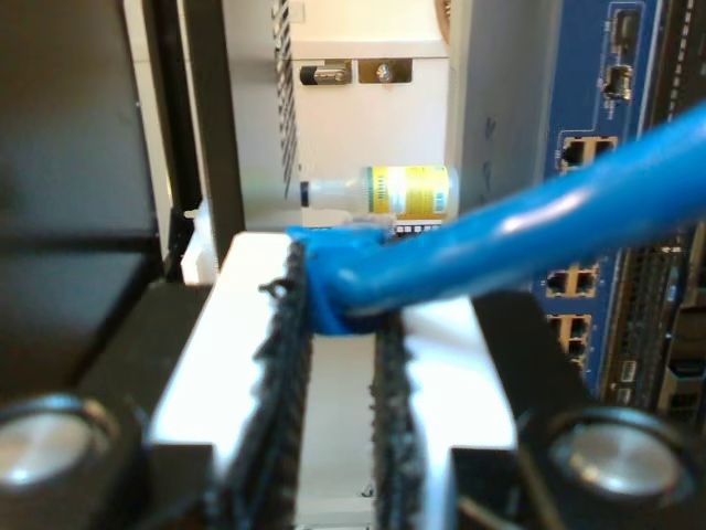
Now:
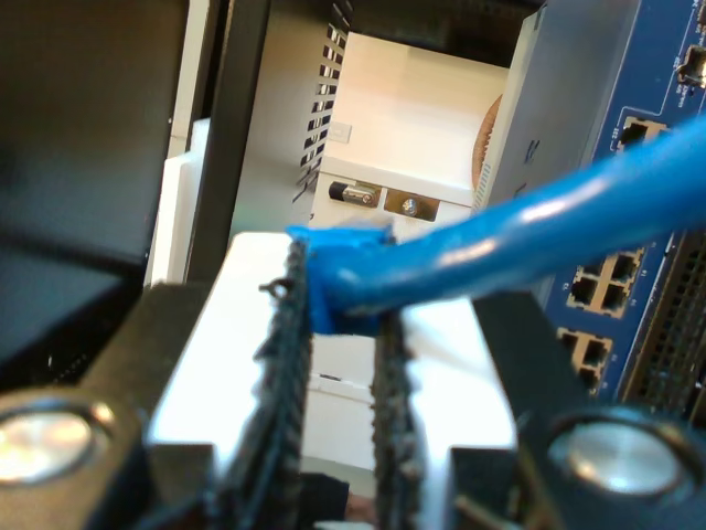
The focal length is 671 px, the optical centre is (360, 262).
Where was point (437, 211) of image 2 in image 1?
[412, 71]
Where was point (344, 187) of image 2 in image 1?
[314, 69]
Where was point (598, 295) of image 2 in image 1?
[571, 283]
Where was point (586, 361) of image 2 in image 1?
[572, 335]
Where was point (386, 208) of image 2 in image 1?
[361, 81]
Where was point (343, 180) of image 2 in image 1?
[311, 62]
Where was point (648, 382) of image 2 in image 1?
[626, 344]
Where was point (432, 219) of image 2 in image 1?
[409, 79]
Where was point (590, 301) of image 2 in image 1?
[566, 290]
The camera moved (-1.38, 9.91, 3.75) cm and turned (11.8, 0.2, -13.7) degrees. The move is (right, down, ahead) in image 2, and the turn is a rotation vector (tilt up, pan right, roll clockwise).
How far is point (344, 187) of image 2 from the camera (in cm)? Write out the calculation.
In image 1: (314, 69)
Lens distortion: small
Without the rotation = (314, 69) rotated by (-11.8, -0.2, 13.7) degrees = (343, 206)
Disparity in y = 206 - 187 = 19 px
Pixels from centre = 206 - 262 = -56 px
Depth = (focal length · move down - pixels from centre · move ahead) / disparity = (671 · 9.91 - (-56) · 3.75) / 19 = (6649.61 - (-210)) / 19 = 6859.61 / 19 = 361.0 cm
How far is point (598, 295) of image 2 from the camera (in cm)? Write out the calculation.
In image 1: (571, 283)
Lens distortion: small
Without the rotation = (571, 283) rotated by (-11.8, -0.2, 13.7) degrees = (548, 475)
Disparity in y = 475 - 295 = 180 px
Pixels from centre = 475 - 262 = 213 px
Depth = (focal length · move down - pixels from centre · move ahead) / disparity = (671 · 9.91 - 213 · 3.75) / 180 = (6649.61 - 798.75) / 180 = 5850.86 / 180 = 32.5 cm
